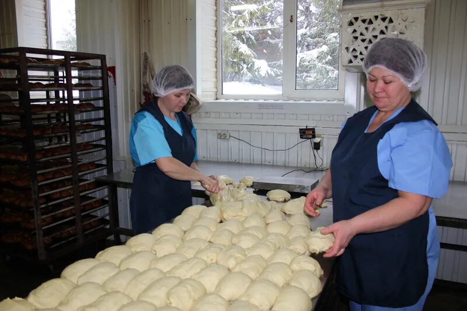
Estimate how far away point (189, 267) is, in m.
1.47
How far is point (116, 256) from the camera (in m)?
1.59
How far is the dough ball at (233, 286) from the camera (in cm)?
134.7
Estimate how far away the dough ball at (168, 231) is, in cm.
182.3
